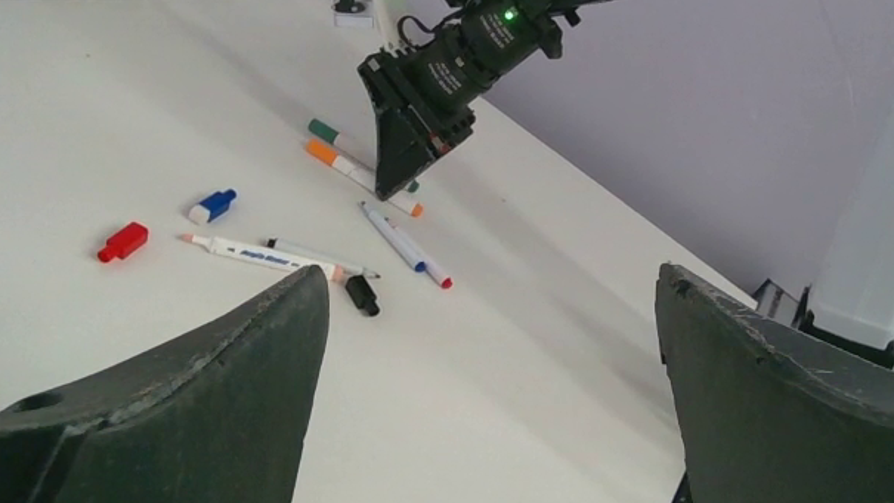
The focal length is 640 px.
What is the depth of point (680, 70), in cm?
76.4
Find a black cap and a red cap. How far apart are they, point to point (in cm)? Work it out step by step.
Black cap: at (358, 286), depth ≈ 46.4 cm
Red cap: at (127, 240), depth ≈ 40.6 cm
Gap across the image ≈ 14.1 cm
Depth gap = 46.4 - 40.6 = 5.8 cm
Distance = √(gap across the image² + depth gap²) = √(14.1² + 5.8²) = 15.2 cm
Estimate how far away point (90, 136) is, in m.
0.478
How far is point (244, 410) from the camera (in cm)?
10.0
